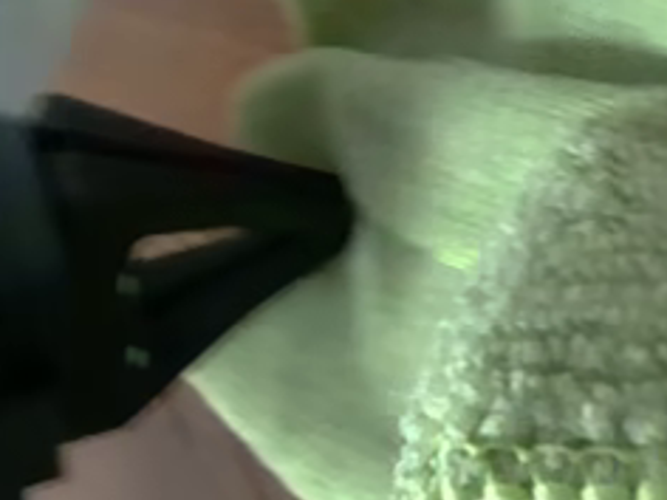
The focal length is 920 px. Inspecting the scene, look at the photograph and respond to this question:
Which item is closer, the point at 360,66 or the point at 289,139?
the point at 360,66

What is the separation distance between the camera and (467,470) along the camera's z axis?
0.231ft

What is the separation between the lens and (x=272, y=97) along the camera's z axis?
0.820 feet

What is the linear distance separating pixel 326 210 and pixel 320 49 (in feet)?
0.139

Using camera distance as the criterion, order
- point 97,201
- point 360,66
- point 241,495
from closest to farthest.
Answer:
point 97,201
point 360,66
point 241,495

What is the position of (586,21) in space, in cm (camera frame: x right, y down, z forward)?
(5.0, -4.5, 17.3)

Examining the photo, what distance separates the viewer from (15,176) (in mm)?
198

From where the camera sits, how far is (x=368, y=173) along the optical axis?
0.221m

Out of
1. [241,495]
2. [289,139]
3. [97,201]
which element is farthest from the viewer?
[241,495]

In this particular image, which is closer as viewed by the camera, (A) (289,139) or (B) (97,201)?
(B) (97,201)

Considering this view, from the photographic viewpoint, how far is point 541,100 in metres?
0.169

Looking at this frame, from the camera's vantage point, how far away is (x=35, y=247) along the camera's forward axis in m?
0.180

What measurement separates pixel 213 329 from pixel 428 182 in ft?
0.229

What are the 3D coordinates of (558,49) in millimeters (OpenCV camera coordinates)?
(46, -41, 182)

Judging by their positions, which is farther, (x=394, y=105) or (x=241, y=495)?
(x=241, y=495)

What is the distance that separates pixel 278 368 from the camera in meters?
0.242

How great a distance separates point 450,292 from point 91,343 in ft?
0.251

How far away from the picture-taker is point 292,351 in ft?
0.791

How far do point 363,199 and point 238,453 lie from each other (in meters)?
0.111

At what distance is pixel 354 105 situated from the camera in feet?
0.722

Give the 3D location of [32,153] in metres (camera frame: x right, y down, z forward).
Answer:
(-0.061, -0.020, 0.205)

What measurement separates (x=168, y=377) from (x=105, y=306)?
31 mm
